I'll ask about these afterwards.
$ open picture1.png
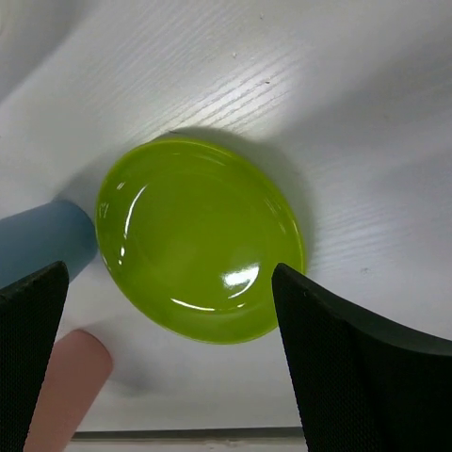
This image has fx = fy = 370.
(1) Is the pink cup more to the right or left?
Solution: Left
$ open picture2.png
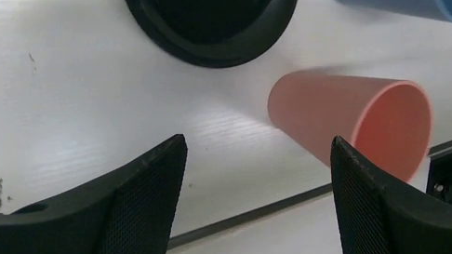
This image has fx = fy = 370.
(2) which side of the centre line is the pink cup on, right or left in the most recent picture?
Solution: Right
